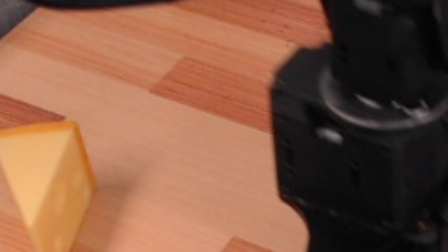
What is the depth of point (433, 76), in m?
0.34
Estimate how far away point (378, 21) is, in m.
0.32
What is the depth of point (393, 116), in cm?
33.8
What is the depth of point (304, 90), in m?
0.35
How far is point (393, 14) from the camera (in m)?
0.32
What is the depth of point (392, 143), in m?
0.34
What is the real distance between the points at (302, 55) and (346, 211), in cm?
5.2
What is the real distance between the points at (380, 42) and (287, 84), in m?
0.04
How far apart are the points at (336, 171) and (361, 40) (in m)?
0.05
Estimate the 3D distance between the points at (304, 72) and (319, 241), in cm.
5.3
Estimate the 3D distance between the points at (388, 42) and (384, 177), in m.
0.05
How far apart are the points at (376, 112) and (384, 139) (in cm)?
1.0
